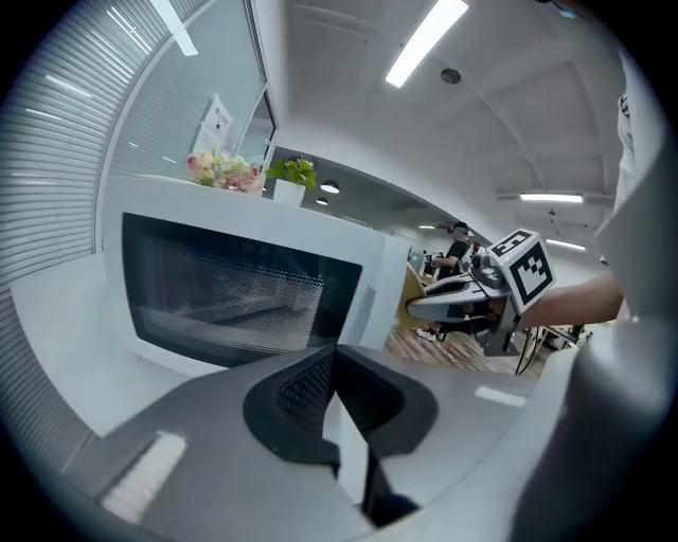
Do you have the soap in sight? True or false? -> false
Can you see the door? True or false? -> true
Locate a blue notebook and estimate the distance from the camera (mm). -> I can't find the blue notebook in this picture.
